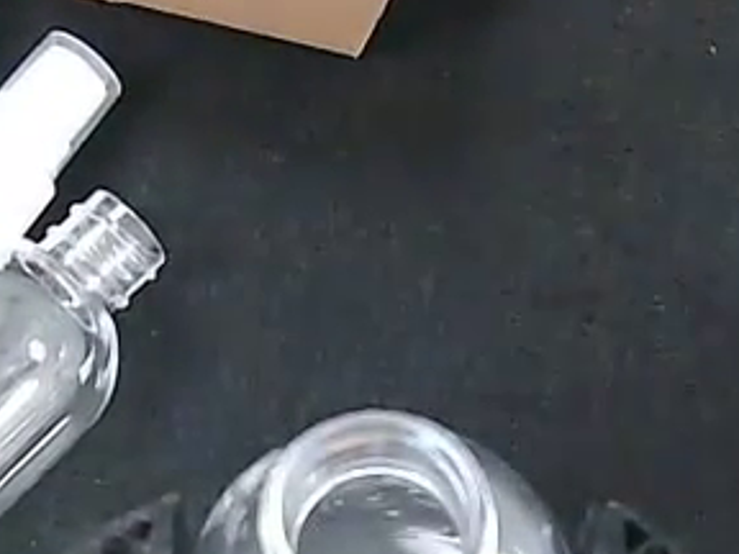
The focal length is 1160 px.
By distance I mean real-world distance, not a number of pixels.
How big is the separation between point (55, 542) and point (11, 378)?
0.038m

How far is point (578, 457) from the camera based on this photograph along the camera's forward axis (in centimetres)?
24.1

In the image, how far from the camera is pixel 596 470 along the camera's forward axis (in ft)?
0.791

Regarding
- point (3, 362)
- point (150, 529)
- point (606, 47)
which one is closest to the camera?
point (150, 529)

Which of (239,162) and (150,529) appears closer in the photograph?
(150,529)

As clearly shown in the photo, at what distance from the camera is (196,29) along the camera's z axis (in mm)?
249

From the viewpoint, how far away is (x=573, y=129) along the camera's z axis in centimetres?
25.9

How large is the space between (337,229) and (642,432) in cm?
7.7

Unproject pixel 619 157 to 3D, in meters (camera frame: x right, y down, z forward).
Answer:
(0.054, -0.026, 0.259)

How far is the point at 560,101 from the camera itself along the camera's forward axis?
0.260 meters

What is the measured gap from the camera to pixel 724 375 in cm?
25.1

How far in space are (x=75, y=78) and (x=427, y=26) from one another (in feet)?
0.255

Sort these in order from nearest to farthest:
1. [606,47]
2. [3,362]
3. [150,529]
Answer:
1. [150,529]
2. [3,362]
3. [606,47]

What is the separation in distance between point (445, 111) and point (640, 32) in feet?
0.161

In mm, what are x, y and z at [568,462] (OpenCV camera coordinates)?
(41, 39, 241)

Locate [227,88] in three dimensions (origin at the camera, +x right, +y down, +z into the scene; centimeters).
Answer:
(-3.0, -4.0, 24.8)

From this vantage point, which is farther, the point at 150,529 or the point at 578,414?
the point at 578,414

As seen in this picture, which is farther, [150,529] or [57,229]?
[57,229]

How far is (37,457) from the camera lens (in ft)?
0.679

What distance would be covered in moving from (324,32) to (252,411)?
79 mm

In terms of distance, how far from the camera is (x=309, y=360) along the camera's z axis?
0.776 feet

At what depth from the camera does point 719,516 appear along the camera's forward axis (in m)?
0.244
